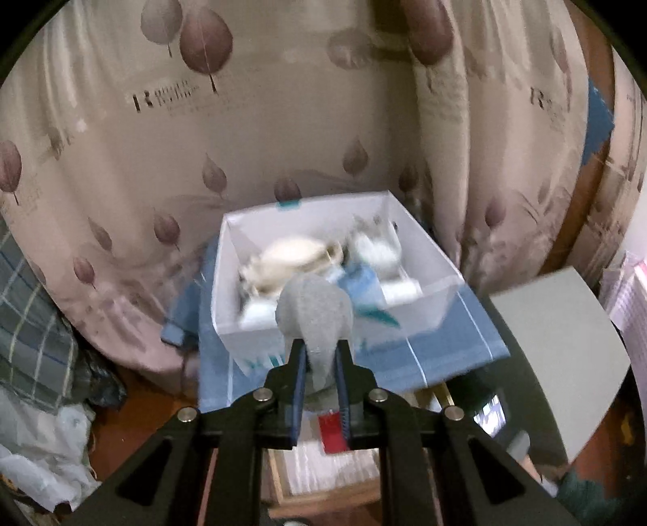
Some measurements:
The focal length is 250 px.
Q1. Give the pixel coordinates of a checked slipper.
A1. The camera can't see the checked slipper from here.

Q2. Need depth of the white box near (409, 316) from the camera. Answer in inches. Roughly is fine.
A2. Somewhere near 11 inches.

Q3. Point to a leaf-print curtain.
A3. (162, 141)

Q4. Is there a blue checked cloth in this image? Return a boolean.
A4. True

Q5. Find a grey sock and give the pixel.
A5. (313, 310)

